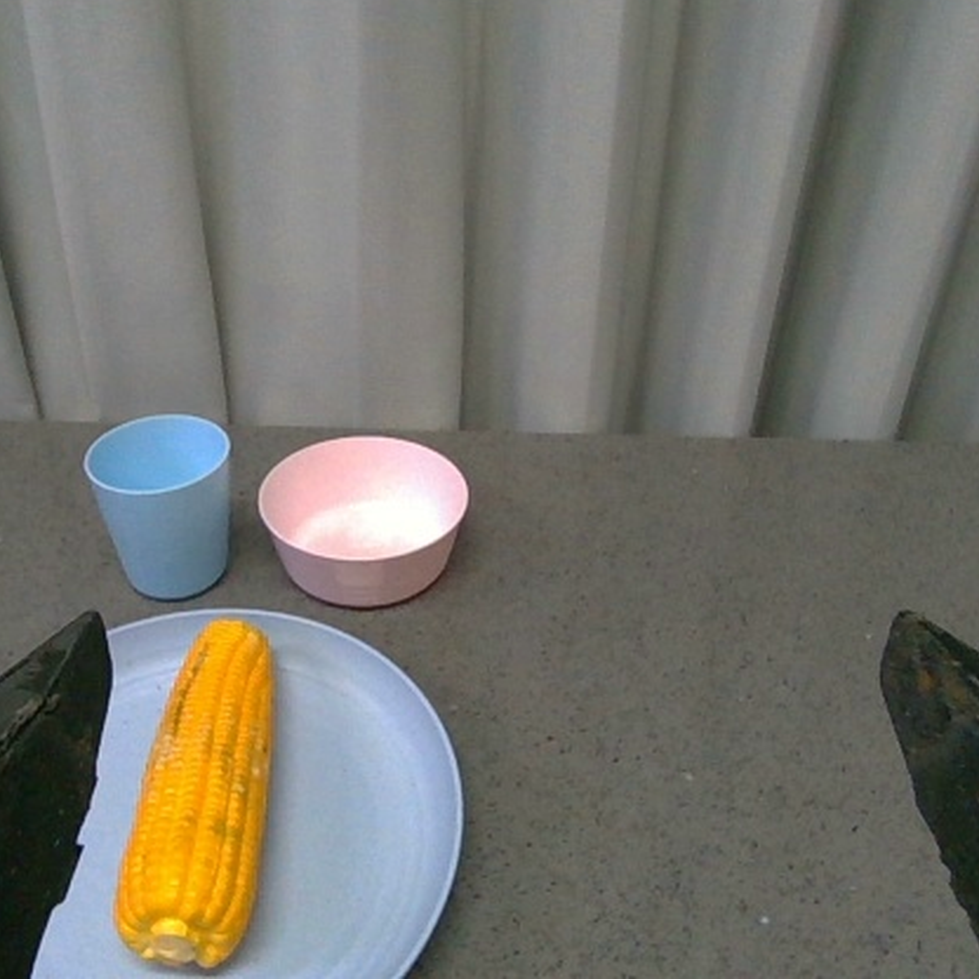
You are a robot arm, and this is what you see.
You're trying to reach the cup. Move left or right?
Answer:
left
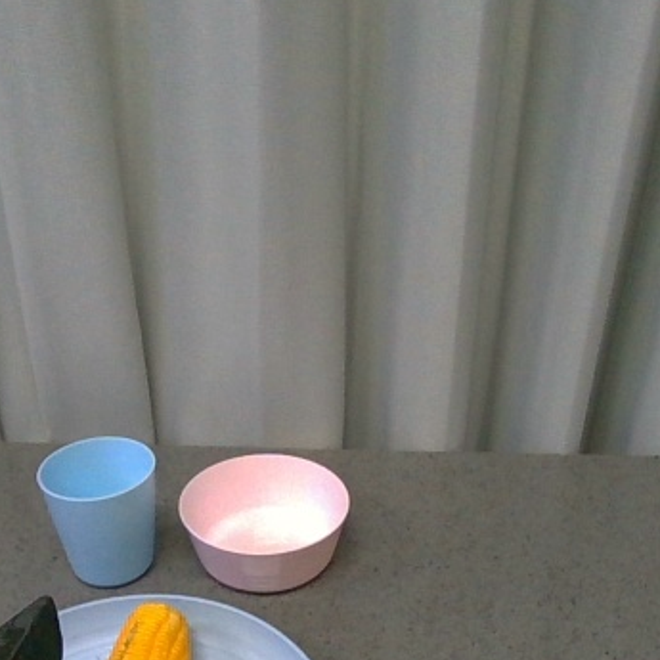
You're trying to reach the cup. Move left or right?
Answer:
left
